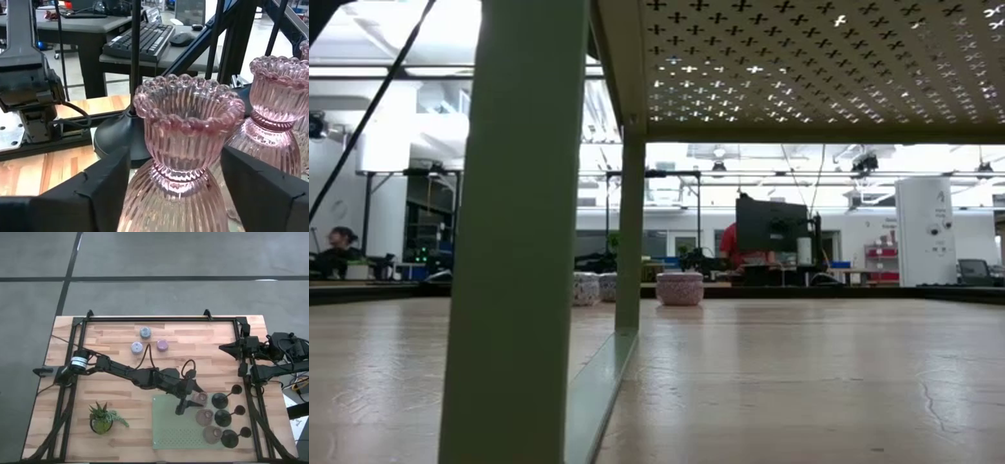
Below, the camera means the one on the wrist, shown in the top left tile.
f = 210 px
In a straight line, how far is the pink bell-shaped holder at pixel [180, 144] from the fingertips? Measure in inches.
~1.6 inches.
